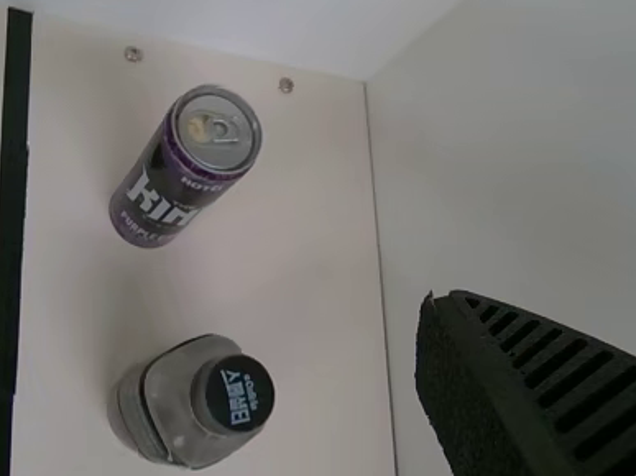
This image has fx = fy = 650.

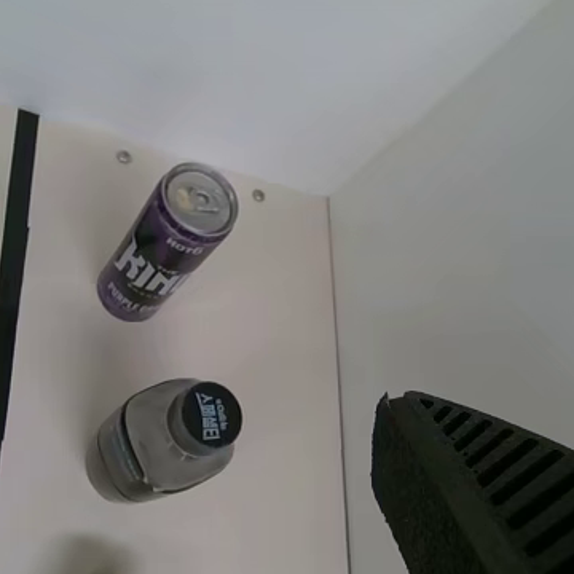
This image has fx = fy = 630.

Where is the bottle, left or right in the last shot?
left
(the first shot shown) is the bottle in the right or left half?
left
